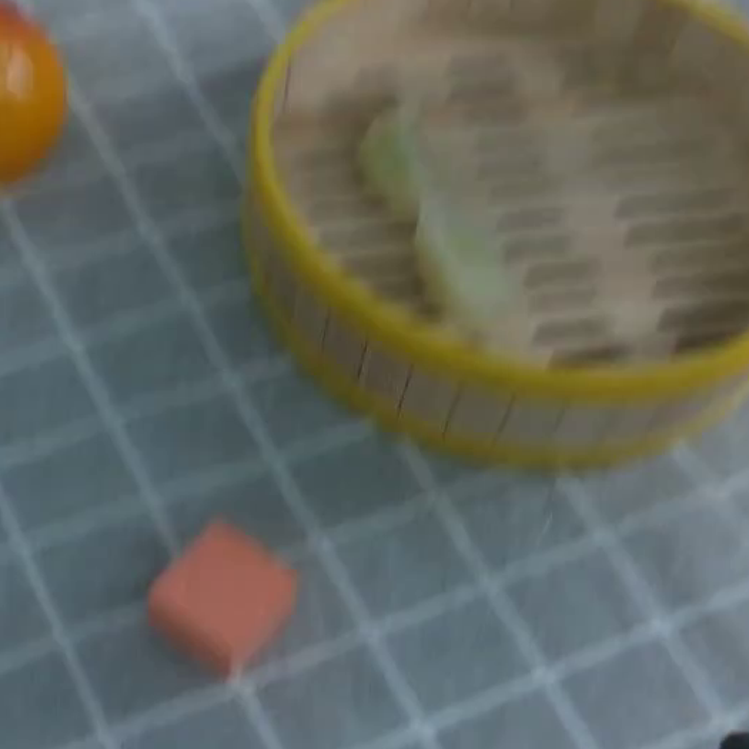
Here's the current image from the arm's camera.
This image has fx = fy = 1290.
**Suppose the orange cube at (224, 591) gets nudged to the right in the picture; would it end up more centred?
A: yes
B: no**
A

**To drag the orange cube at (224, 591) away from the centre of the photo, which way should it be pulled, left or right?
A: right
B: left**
B

